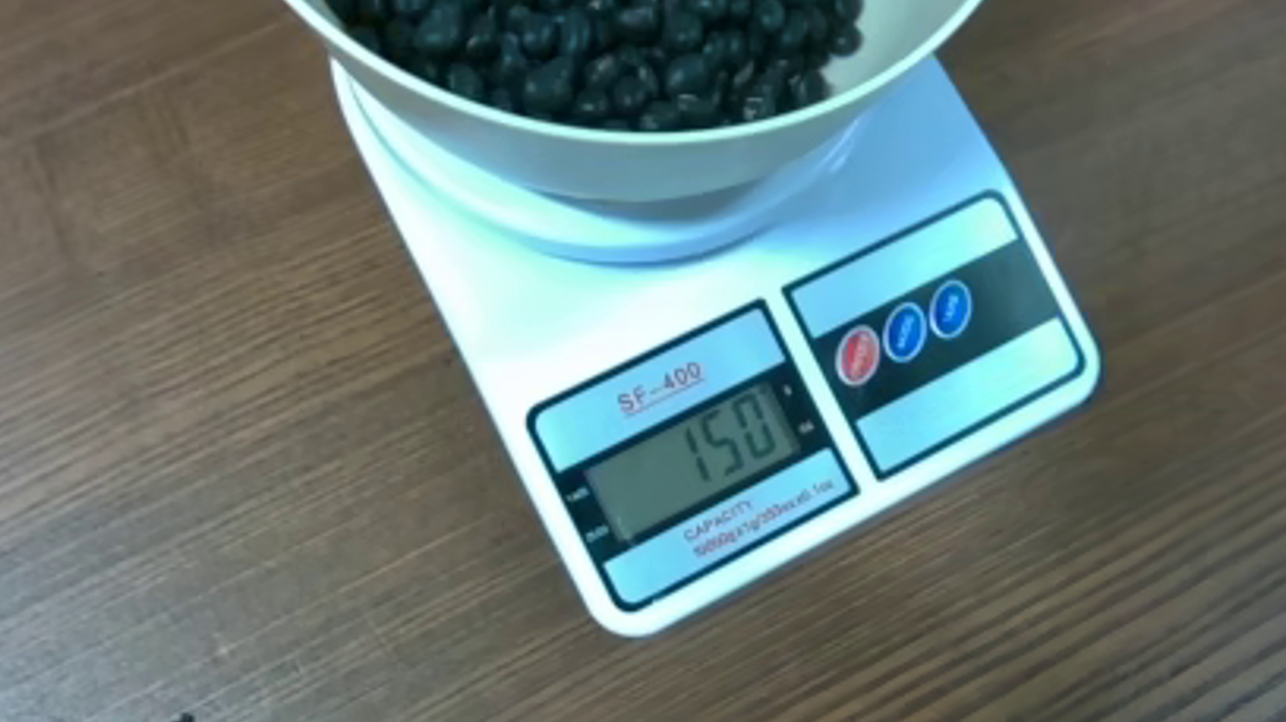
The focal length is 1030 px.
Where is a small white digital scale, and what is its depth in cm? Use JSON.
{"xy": [742, 392], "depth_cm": 25.7}
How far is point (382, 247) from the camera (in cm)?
27.6
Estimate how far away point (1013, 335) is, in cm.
27.0
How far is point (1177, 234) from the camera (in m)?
0.30
